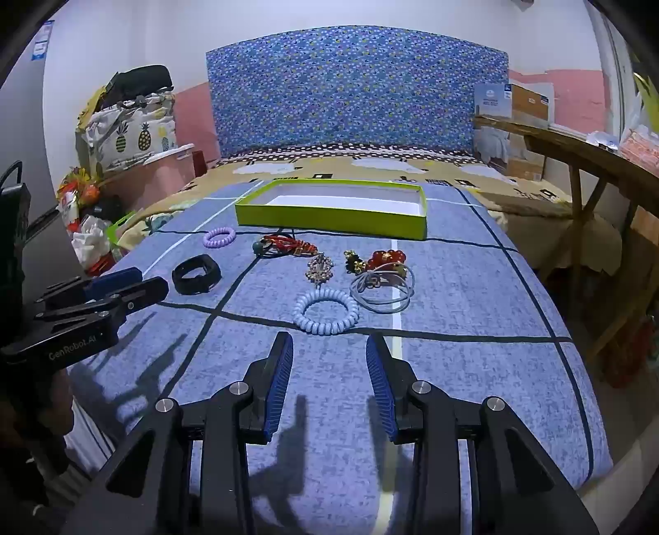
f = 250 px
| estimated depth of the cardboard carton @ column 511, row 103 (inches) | 30.0 |
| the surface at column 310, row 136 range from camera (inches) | 55.0 |
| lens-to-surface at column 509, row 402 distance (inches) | 4.9 |
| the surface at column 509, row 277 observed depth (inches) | 9.3 |
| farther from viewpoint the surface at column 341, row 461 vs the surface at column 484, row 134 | surface at column 484, row 134 |
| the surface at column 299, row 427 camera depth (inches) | 5.1 |
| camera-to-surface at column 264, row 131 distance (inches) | 54.5 |
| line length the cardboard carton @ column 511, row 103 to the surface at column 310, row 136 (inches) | 46.5 |
